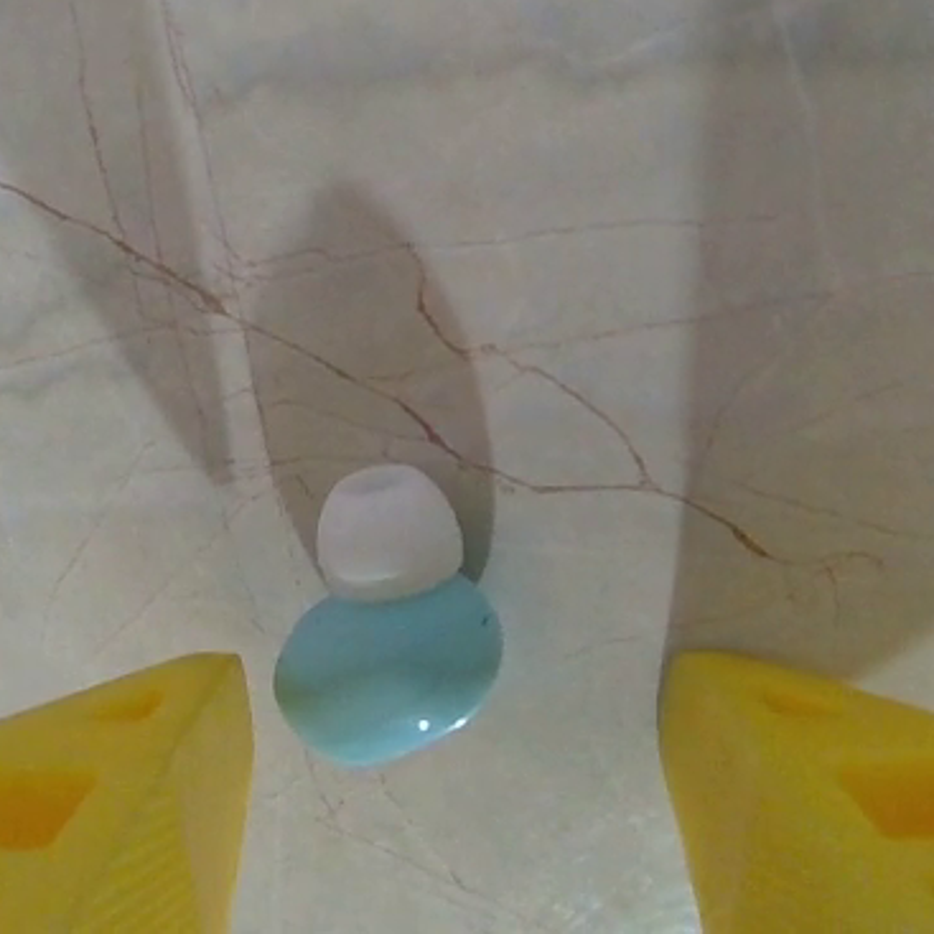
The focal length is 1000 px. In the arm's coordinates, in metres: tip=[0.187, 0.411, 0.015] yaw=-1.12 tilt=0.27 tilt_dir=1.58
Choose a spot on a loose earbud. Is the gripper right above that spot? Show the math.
Loose earbud: at (388, 629)
Going straight down, the gripper lands at: (459, 703)
Gap right in the image ≈ -0.005 m
Gap up in the image ≈ 0.010 m
Image right, in the arm's axes = (cos(yaw), sin(yaw)) = (cos(-1.12), sin(-1.12)) = (0.436, -0.900)
Image up, in the arm's axes = (-sin(yaw), cos(yaw)) = (0.900, 0.436)
Move = gap right × image right + gap up × image up = -0.005 × (0.436, -0.900) + 0.010 × (0.900, 0.436) = (0.007, 0.009) m
Goal = tip + move = (0.187, 0.411) + (0.007, 0.009) = (0.194, 0.420) m
Distance to move = √(0.007² + 0.009²) = 0.011 m
Lined up (within 0.02 m)? 0.011 < 0.02, so yes
